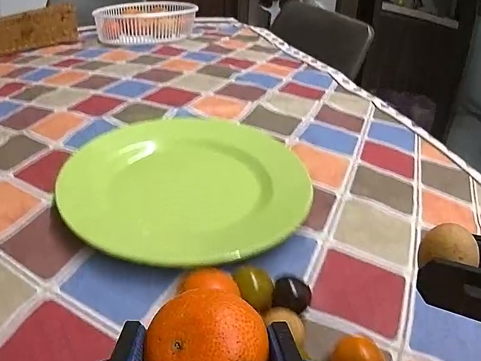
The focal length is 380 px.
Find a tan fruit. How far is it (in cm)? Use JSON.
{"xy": [449, 245], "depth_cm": 12.9}
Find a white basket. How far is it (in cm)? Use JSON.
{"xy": [145, 21], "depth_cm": 75.0}
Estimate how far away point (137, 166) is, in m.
0.353
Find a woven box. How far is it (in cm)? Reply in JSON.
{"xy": [29, 31], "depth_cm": 76.1}
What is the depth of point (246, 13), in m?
2.072
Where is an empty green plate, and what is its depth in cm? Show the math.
Pixel: (185, 193)
Edge pixels: (54, 189), (313, 197)
Span in the image = √((313 − 54)² + (197 − 189)²) = 259 px
Physical span ≈ 21.5 cm
Distance from the camera = focal length × physical span ÷ span in the image = 380 × 21.5 ÷ 259 = 31.5 cm
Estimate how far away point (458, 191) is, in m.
0.359
